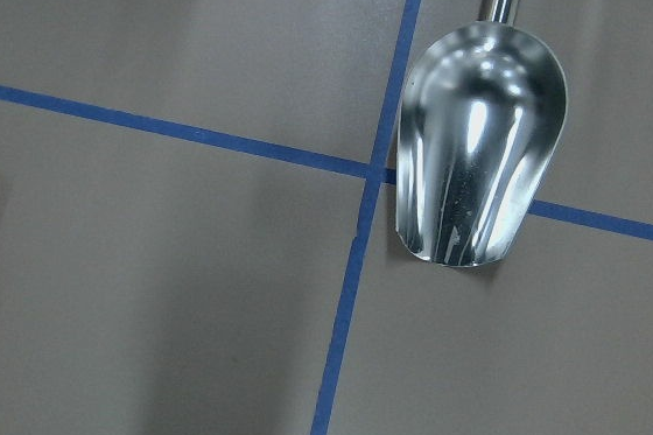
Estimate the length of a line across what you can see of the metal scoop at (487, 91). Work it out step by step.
True span ≈ 9.2 cm
Edge pixels: (405, 85), (566, 98)
Span in the image = √((566 − 405)² + (98 − 85)²) = 162 px
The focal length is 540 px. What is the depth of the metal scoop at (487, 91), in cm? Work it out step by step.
Depth = focal length × true span ÷ span in the image = 540 × 9.2 ÷ 162 = 30.7 cm
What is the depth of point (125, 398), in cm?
34.1
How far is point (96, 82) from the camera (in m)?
0.369
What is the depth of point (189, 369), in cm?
34.2
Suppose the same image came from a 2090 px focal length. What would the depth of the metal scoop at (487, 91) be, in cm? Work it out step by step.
Depth = focal length × true span ÷ span in the image = 2090 × 9.2 ÷ 162 = 118.7 cm
